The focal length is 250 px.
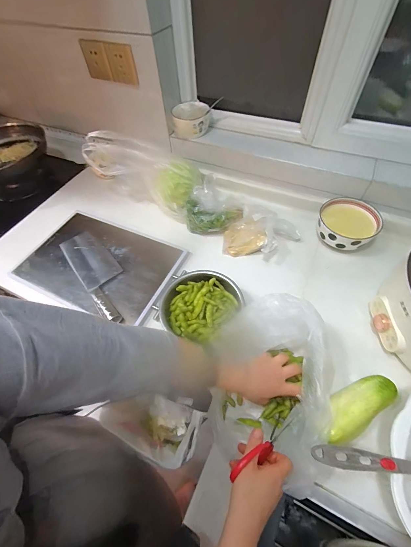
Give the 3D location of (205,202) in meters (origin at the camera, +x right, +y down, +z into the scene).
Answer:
(0.001, -0.203, 0.708)

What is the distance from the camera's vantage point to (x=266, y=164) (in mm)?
737

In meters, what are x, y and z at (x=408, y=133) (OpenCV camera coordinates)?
(0.502, -0.347, 0.613)

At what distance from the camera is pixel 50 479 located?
1.048 feet

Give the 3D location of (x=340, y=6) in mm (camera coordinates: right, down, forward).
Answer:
(278, -549, 510)

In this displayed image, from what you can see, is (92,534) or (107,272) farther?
(107,272)

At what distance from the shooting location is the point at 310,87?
648 mm

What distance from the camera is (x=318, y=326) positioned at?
432mm

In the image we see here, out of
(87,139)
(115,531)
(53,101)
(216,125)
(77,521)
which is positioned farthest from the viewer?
(53,101)

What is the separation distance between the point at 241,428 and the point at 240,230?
449 mm

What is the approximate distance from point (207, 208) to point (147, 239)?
0.636ft

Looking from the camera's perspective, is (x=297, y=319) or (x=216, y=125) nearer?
(x=297, y=319)

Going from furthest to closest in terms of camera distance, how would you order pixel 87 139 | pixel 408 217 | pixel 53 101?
pixel 53 101
pixel 87 139
pixel 408 217

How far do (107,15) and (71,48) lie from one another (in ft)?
1.039

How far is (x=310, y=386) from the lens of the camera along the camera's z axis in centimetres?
42.0

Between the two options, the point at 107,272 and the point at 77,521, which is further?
the point at 107,272

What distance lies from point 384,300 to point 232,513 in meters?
0.478

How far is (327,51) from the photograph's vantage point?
22.70 inches

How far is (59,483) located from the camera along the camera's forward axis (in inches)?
12.76

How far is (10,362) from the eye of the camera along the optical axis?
0.667ft

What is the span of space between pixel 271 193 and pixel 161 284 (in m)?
0.451

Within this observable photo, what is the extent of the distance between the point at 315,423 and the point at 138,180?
0.759 meters

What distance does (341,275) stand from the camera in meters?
0.634
